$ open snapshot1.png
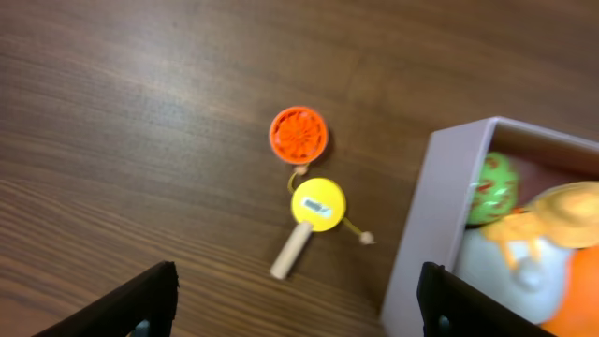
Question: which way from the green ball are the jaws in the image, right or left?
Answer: left

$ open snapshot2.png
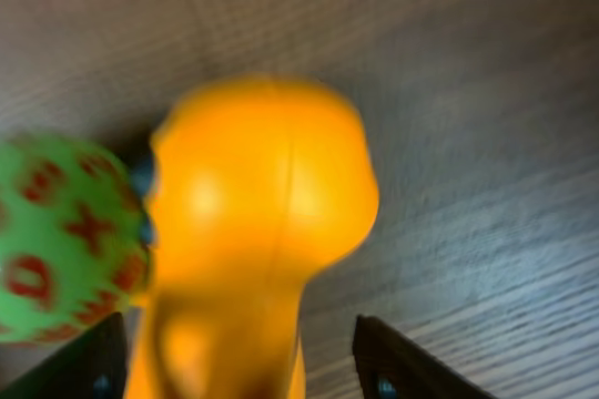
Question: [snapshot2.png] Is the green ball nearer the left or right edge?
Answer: left

